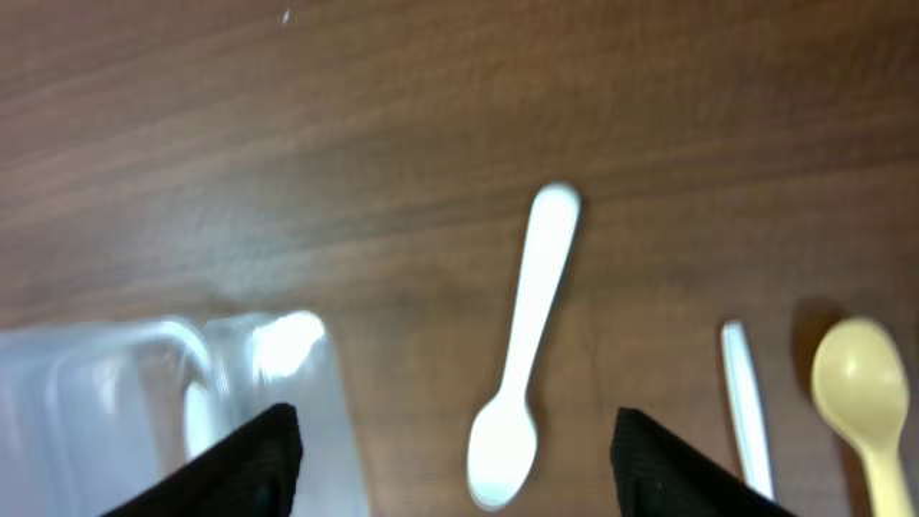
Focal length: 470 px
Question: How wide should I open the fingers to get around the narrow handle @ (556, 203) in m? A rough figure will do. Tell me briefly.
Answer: Close to 0.02 metres.

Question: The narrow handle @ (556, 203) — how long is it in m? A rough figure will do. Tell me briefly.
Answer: I'd put the narrow handle @ (556, 203) at 0.11 metres.

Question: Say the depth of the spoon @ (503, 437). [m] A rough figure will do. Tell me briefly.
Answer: 0.24 metres.

